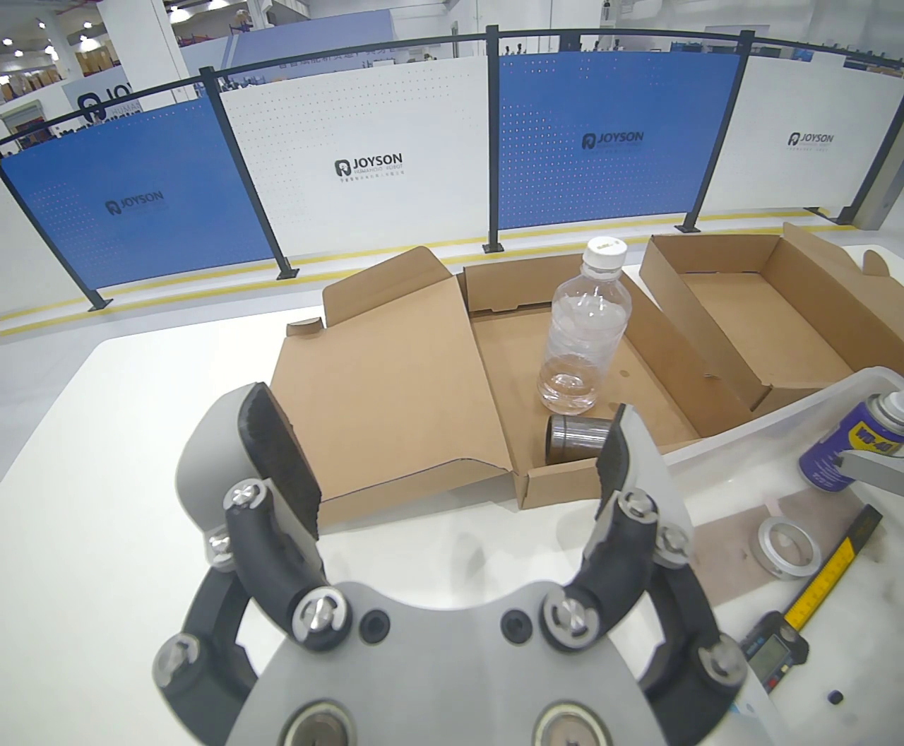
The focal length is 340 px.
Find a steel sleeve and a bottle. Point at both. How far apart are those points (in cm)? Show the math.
Steel sleeve: pixel (577, 438), depth ≈ 29.6 cm
Bottle: pixel (580, 341), depth ≈ 29.5 cm
Gap in the image plane ≈ 8.5 cm
Depth gap = 29.6 - 29.5 = 0.1 cm
Distance = √(gap in the image plane² + depth gap²) = √(8.5² + 0.1²) = 8.5 cm
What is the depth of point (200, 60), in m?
1.750
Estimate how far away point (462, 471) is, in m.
0.258
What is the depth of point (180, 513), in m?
0.331
